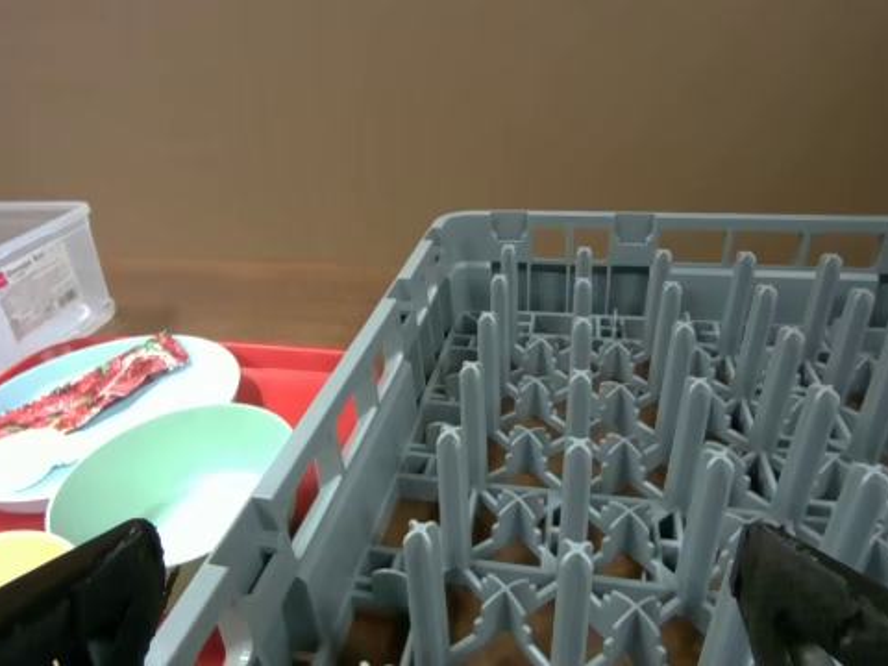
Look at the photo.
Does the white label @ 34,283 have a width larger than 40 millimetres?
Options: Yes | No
Yes
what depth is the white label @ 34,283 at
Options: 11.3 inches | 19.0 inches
19.0 inches
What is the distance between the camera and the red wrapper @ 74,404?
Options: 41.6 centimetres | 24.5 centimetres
41.6 centimetres
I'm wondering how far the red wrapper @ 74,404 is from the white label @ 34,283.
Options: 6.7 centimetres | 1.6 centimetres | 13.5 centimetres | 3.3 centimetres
13.5 centimetres
